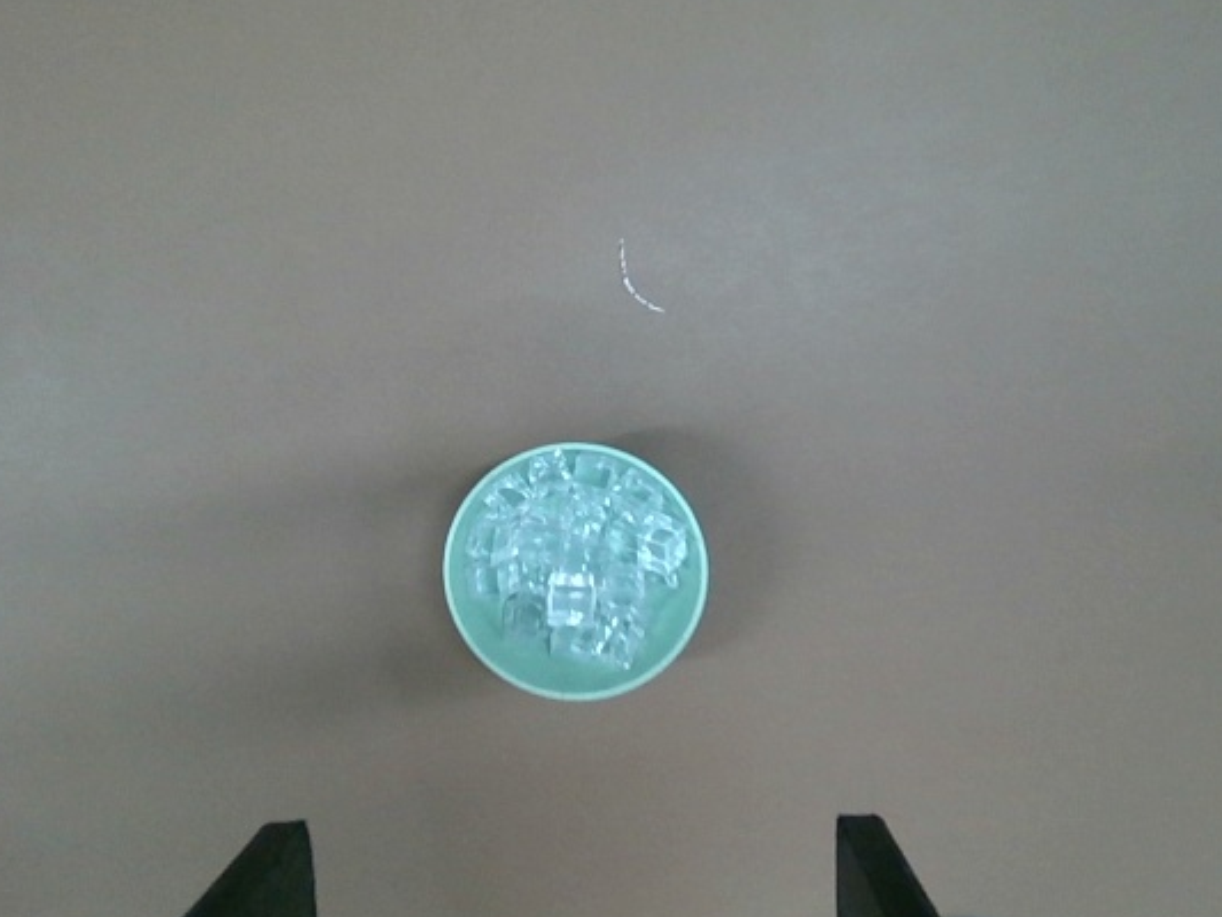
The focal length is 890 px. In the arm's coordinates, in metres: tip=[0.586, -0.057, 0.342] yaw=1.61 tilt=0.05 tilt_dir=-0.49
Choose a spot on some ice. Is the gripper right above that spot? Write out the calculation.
Ice: at (576, 565)
Where the gripper would land: (622, 529)
Gap right in the image ≈ -0.025 m
Gap up in the image ≈ -0.019 m
Image right, in the arm's axes = (cos(yaw), sin(yaw)) = (cos(1.61), sin(1.61)) = (-0.039, 0.999)
Image up, in the arm's axes = (-sin(yaw), cos(yaw)) = (-0.999, -0.039)
Move = gap right × image right + gap up × image up = -0.025 × (-0.039, 0.999) + (-0.019) × (-0.999, -0.039) = (0.020, -0.024) m
Goal = tip + move = (0.586, -0.057) + (0.020, -0.024) = (0.606, -0.081) m
Length of the move = √(0.020² + (-0.024)²) = 0.031 m
Lined up (within 0.02 m)? 0.031 ≥ 0.02, so no
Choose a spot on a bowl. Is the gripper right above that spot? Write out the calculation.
Bowl: at (468, 624)
Where the gripper would land: (622, 529)
Gap right in the image ≈ -0.081 m
Gap up in the image ≈ -0.047 m
Image right, in the arm's axes = (cos(yaw), sin(yaw)) = (cos(1.61), sin(1.61)) = (-0.039, 0.999)
Image up, in the arm's axes = (-sin(yaw), cos(yaw)) = (-0.999, -0.039)
Move = gap right × image right + gap up × image up = -0.081 × (-0.039, 0.999) + (-0.047) × (-0.999, -0.039) = (0.050, -0.079) m
Goal = tip + move = (0.586, -0.057) + (0.050, -0.079) = (0.636, -0.136) m
Length of the move = √(0.050² + (-0.079)²) = 0.093 m
Lined up (within 0.02 m)? 0.093 ≥ 0.02, so no
